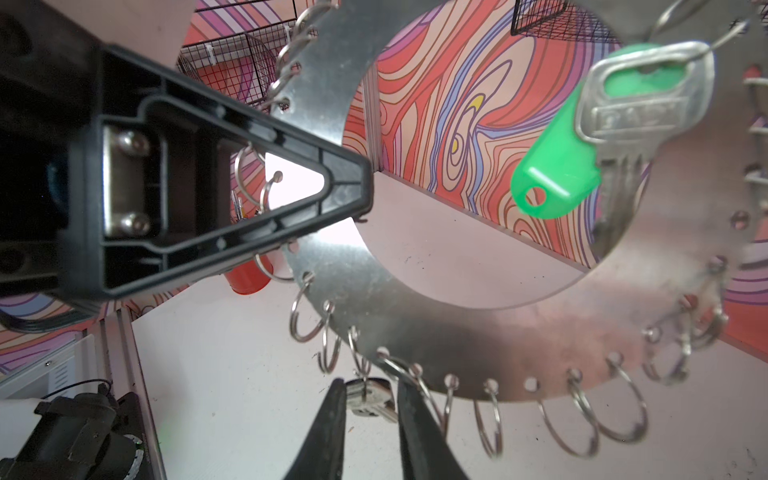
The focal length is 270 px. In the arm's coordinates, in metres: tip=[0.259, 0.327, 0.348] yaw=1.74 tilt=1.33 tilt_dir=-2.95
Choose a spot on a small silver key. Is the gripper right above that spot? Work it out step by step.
Small silver key: at (369, 395)
Going straight down, the gripper lands at: (366, 397)
Gap right in the image ≈ 0.001 m
Gap up in the image ≈ 0.001 m
Image right, in the arm's axes = (cos(yaw), sin(yaw)) = (cos(1.74), sin(1.74)) = (-0.168, 0.986)
Image up, in the arm's axes = (-sin(yaw), cos(yaw)) = (-0.986, -0.168)
Move = gap right × image right + gap up × image up = 0.001 × (-0.168, 0.986) + 0.001 × (-0.986, -0.168) = (-0.001, 0.001) m
Target = tip + move = (0.259, 0.327) + (-0.001, 0.001) = (0.258, 0.328) m
Length of the move = √((-0.001)² + 0.001²) = 0.001 m
Lined up (within 0.02 m)? 0.001 < 0.02, so yes
